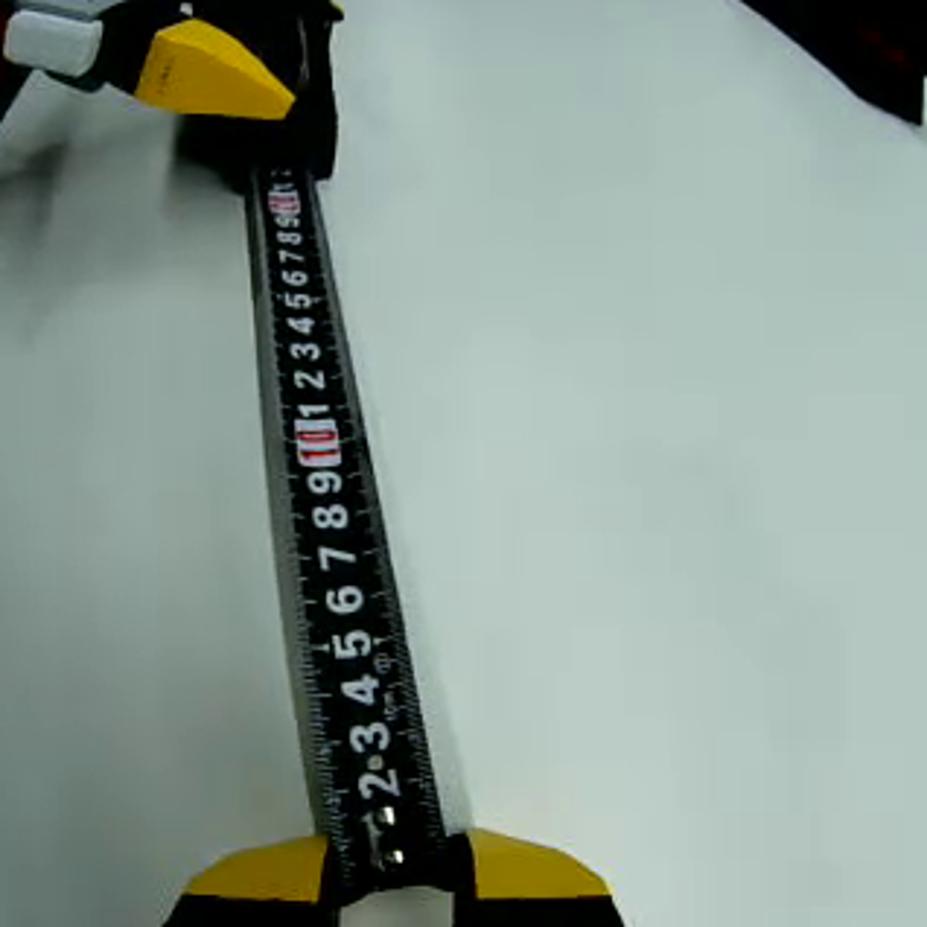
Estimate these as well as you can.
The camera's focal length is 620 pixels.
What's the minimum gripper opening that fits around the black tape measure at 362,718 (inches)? 0.9 inches.
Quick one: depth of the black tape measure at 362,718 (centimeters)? 11.3 centimeters.
